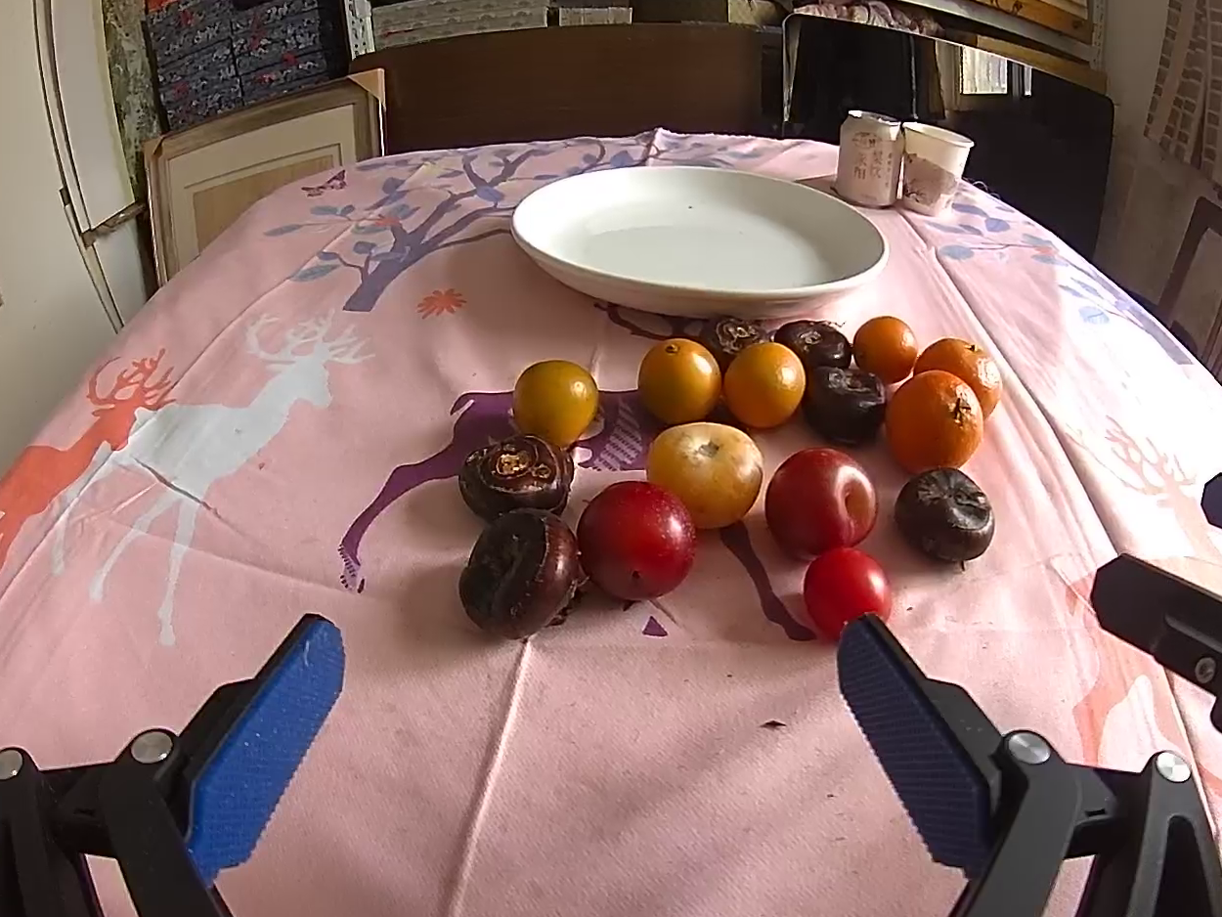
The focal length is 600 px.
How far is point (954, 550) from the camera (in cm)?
19.1
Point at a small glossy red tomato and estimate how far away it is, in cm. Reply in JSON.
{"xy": [843, 585], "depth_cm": 17.3}
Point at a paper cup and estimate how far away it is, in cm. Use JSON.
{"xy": [936, 152], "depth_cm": 44.5}
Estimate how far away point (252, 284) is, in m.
0.41
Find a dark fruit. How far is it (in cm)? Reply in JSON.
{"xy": [523, 571], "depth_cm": 17.5}
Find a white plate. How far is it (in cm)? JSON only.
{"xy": [664, 240], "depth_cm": 41.8}
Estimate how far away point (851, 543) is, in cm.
19.2
